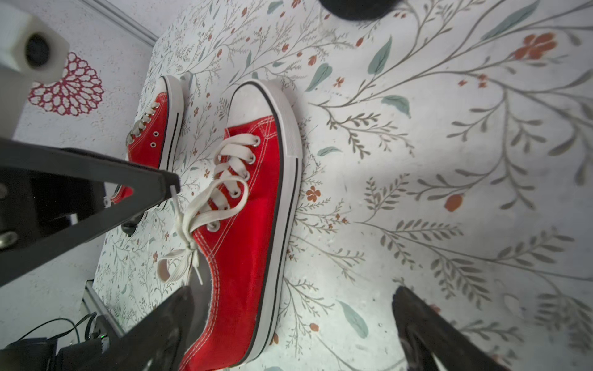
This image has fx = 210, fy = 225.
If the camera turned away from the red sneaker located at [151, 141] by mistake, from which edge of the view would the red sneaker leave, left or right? Left
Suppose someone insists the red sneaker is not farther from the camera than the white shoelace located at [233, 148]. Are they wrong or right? Wrong
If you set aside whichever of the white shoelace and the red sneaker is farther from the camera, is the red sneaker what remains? No
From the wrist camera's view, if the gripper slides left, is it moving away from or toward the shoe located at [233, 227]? Toward
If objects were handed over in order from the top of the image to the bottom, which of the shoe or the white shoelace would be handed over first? The white shoelace
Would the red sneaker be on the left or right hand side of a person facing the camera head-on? Right
